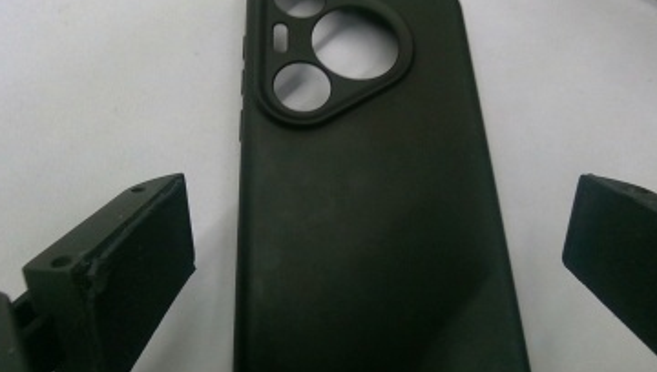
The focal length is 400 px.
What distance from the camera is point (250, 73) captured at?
0.416 feet

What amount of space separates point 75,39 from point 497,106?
148mm

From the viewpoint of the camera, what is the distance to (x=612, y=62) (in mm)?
154

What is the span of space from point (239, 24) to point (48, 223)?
3.48 inches

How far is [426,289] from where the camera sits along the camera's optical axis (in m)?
0.108

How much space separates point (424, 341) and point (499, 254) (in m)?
0.033

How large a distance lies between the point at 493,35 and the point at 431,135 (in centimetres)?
6.1

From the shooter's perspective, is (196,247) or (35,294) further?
(196,247)

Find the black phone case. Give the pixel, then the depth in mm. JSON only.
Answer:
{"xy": [369, 212], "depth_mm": 114}

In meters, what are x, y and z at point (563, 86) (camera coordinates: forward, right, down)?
(0.148, 0.089, -0.038)

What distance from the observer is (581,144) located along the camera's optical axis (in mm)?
140

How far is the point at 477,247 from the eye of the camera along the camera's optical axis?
0.371 ft

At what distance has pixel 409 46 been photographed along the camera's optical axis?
133 mm

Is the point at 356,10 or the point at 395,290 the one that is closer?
the point at 395,290

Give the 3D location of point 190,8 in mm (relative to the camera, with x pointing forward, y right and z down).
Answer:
(142, -49, -64)

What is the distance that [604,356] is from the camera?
11.6 cm

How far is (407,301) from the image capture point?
10.7 centimetres

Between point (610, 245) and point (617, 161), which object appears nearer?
point (610, 245)
